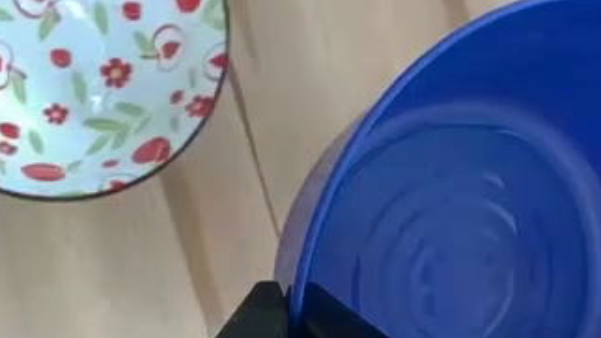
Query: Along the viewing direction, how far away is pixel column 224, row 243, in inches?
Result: ~10.6 inches.
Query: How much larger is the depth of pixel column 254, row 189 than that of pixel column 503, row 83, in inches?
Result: ~5.3 inches.
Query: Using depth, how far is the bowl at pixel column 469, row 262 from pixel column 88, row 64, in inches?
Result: ~6.8 inches.
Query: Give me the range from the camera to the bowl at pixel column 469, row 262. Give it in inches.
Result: ~6.0 inches.
